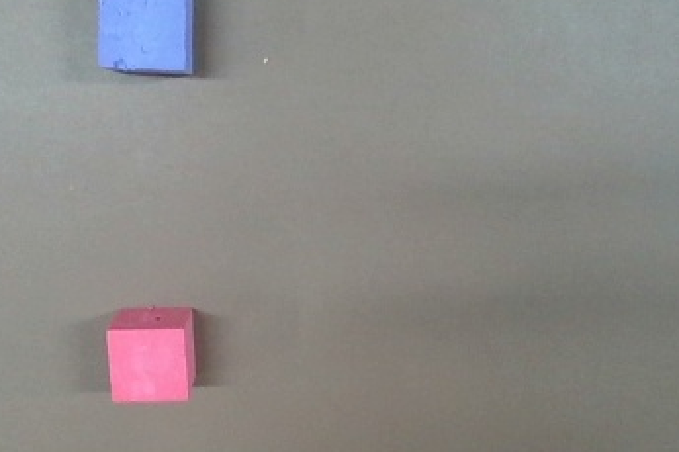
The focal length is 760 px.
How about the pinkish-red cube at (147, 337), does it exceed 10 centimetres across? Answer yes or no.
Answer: No
